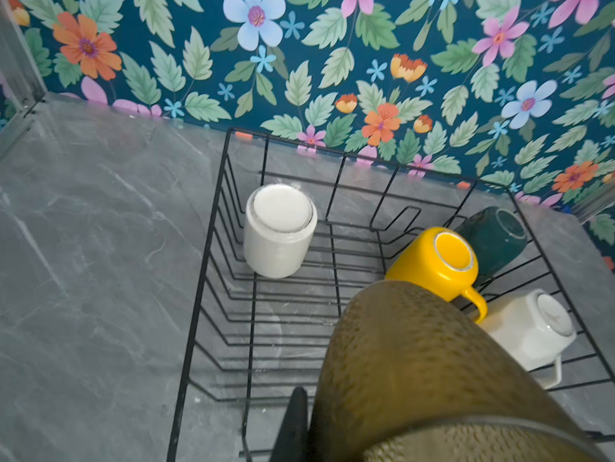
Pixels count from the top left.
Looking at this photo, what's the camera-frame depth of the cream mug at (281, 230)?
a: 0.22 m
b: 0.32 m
b: 0.32 m
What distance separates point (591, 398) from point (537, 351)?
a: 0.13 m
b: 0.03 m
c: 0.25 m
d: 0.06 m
c: 0.25 m
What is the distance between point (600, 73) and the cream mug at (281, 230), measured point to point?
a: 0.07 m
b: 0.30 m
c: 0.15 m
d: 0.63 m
d: 0.63 m
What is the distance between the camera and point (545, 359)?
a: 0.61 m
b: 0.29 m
b: 0.29 m
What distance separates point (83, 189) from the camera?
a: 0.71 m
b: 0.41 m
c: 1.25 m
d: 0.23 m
b: 0.41 m
